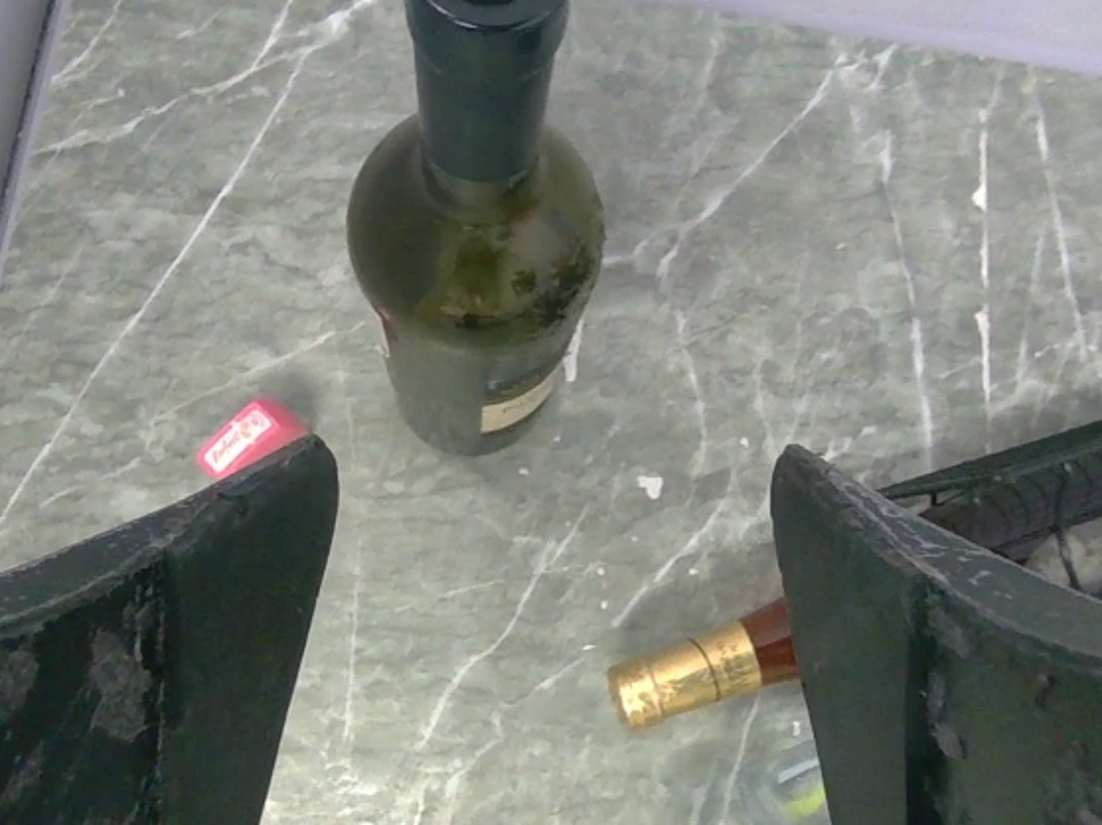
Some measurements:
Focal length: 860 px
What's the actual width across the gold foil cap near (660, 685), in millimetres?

26 mm

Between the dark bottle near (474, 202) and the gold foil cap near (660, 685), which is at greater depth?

the gold foil cap

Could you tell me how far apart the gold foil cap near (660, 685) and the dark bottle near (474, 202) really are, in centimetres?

24.0 cm

